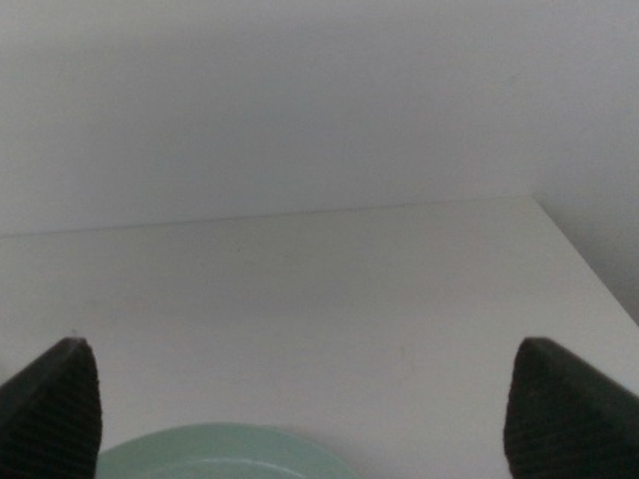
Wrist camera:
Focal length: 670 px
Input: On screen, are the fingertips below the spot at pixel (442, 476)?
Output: No.
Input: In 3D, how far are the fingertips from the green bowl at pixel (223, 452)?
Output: It's 10.1 in.
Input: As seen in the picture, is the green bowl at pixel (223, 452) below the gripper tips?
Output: Yes.
